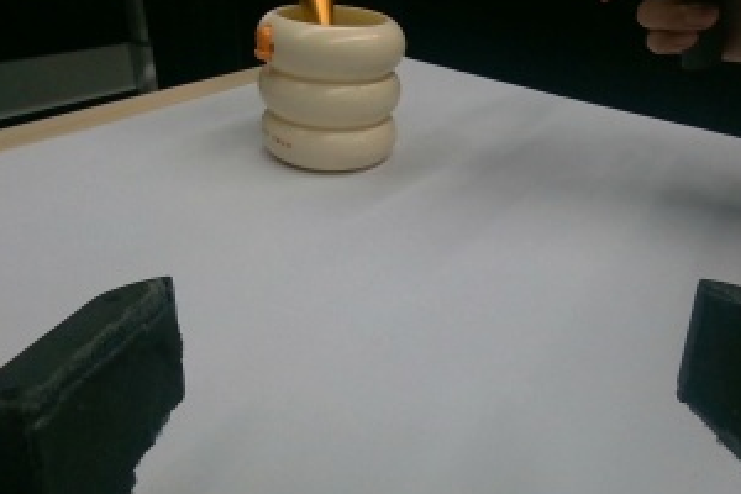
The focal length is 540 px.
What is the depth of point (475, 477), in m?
0.196
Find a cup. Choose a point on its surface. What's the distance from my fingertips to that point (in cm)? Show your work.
Where the fingertips would meet: pixel (428, 300), depth ≈ 11.4 cm
Cup: pixel (329, 85), depth ≈ 35.2 cm
Ahead = object depth − fingertip depth = 35.2 − 11.4 = 23.8 cm
Right of the fingertips ≈ -4.5 cm
Down from the fingertips ≈ -12.5 cm
Straight-line distance = √(ahead² + right² + down²) = √(23.8² + (-4.5)² + (-12.5)²) = 27.3 cm
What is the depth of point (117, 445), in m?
0.069
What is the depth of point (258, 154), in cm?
40.4
